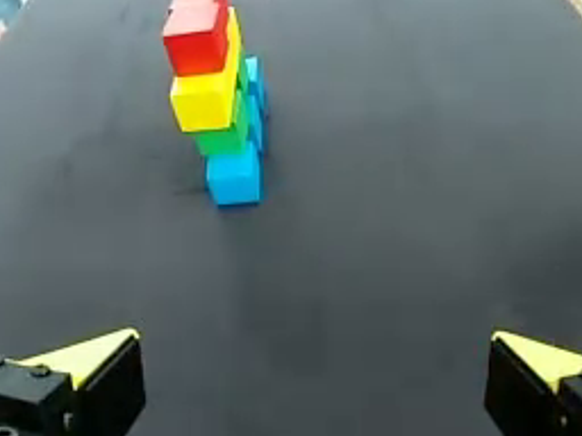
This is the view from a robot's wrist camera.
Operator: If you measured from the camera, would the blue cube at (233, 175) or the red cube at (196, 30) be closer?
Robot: The red cube.
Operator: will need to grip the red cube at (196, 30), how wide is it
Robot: About 3.5 centimeters.
